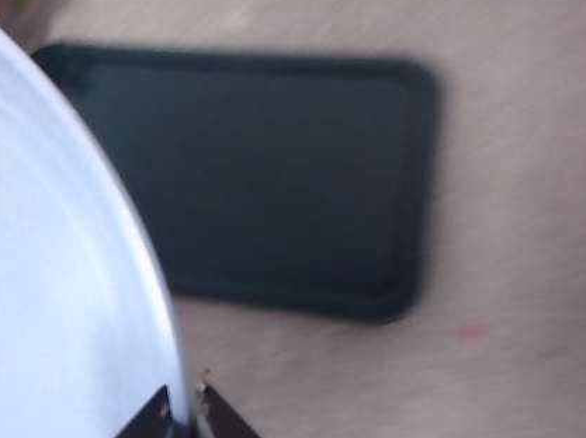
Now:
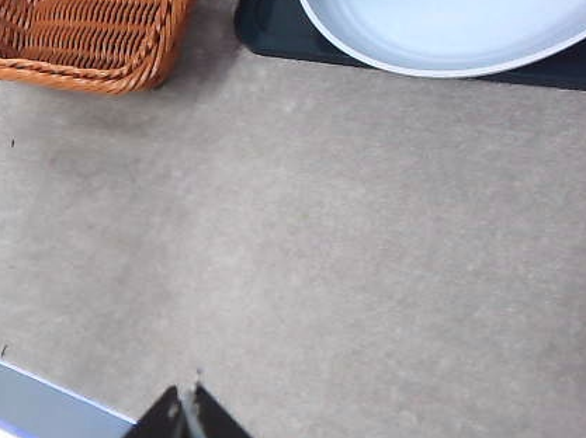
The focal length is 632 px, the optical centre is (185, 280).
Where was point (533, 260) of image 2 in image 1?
out of view
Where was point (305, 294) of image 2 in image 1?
out of view
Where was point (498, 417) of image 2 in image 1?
out of view
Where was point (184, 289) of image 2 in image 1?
out of view
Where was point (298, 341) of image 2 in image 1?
out of view
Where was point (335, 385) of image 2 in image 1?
out of view
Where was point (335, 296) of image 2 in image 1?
out of view
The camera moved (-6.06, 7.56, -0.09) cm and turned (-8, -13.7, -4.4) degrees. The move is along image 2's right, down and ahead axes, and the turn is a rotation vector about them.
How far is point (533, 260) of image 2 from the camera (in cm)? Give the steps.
Same point in image 1: out of view, so can't triangulate
Estimated depth ≈ 31.2 cm
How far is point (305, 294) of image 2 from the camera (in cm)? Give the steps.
Same point in image 1: out of view, so can't triangulate
Estimated depth ≈ 35.6 cm
